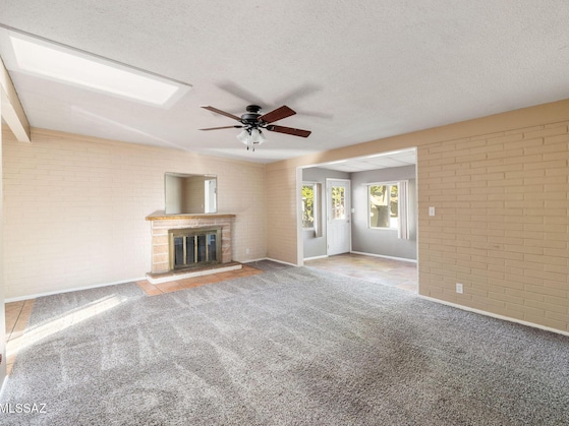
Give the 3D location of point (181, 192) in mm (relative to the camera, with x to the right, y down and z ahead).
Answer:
(-2142, -424, 5527)

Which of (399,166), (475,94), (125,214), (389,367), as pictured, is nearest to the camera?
(389,367)

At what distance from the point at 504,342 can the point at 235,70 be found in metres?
3.61

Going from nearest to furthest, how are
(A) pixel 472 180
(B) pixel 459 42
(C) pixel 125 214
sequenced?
1. (B) pixel 459 42
2. (A) pixel 472 180
3. (C) pixel 125 214

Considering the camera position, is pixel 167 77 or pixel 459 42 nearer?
pixel 459 42

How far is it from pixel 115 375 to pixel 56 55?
267 centimetres

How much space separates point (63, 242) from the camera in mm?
4228

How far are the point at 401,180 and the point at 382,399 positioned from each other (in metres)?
5.75

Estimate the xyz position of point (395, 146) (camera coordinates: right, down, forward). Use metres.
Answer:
(1.75, -1.05, 4.22)

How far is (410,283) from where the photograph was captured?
186 inches

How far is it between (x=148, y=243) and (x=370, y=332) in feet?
13.7

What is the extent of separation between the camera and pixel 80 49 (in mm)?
1956

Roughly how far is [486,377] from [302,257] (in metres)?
4.20

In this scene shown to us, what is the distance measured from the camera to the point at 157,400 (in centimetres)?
188

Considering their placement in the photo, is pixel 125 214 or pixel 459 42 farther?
pixel 125 214

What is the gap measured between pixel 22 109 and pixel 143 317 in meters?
2.91

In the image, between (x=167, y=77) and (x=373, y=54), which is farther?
(x=167, y=77)

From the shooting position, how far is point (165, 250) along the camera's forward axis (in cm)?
512

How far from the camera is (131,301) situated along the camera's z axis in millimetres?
3840

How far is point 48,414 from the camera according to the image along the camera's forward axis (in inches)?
69.2

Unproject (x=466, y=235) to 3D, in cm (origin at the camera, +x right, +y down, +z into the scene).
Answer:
(238, 29, 349)

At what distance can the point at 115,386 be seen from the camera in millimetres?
2022

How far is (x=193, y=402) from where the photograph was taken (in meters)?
1.86
